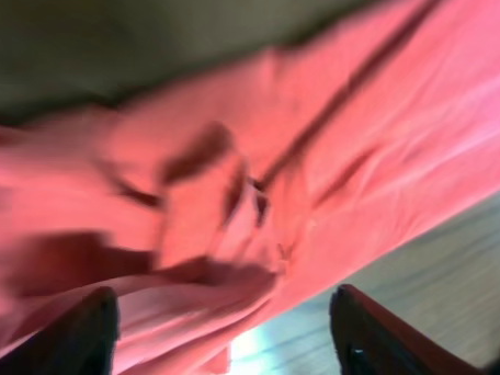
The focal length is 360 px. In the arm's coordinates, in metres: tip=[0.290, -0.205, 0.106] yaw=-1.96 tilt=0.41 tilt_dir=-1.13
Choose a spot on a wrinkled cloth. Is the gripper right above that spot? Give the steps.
Wrinkled cloth: pixel (177, 200)
Where the gripper would land: (167, 208)
Gap right in the image: about 0.006 m
Gap up in the image: about 0.005 m
Image right, in the arm's axes = (cos(yaw), sin(yaw)) = (cos(-1.96), sin(-1.96)) = (-0.379, -0.925)
Image up, in the arm's axes = (-sin(yaw), cos(yaw)) = (0.925, -0.379)
Move = gap right * image right + gap up * image up = 0.006 * (-0.379, -0.925) + 0.005 * (0.925, -0.379) = (0.002, -0.007) m
Goal = tip + move = (0.290, -0.205) + (0.002, -0.007) = (0.292, -0.212) m
Length of the move = sqrt(0.002^2 + (-0.007)^2) = 0.007 m
Lined up (within 0.02 m)? 0.007 < 0.02, so yes
